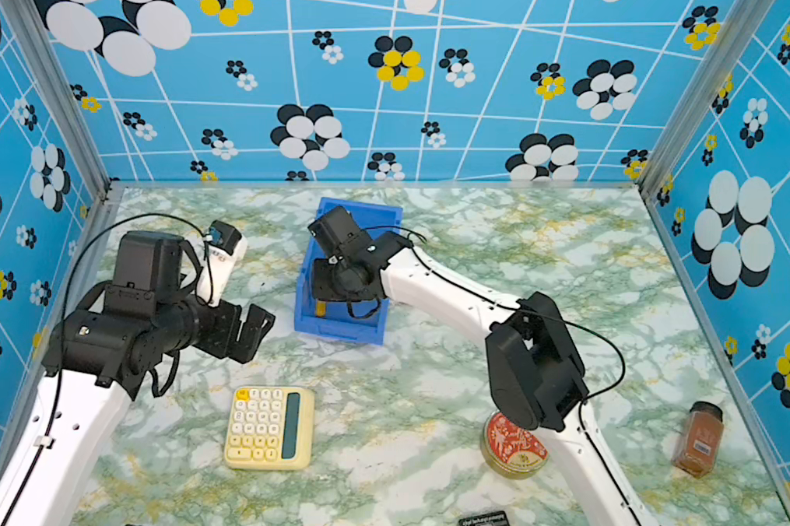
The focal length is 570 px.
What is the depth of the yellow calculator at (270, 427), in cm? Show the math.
Endpoints: (226, 427), (314, 427)
Real size: about 13.4 cm
Size in the image = 314 - 226 = 88 px
Distance from the camera = focal length * real size / size in the image = 570 * 13.4 / 88 = 86.8 cm
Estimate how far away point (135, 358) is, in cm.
49.5
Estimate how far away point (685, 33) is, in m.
0.994
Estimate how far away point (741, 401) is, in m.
0.967
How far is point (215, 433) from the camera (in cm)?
89.2
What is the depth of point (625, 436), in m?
0.885
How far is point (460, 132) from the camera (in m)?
1.168
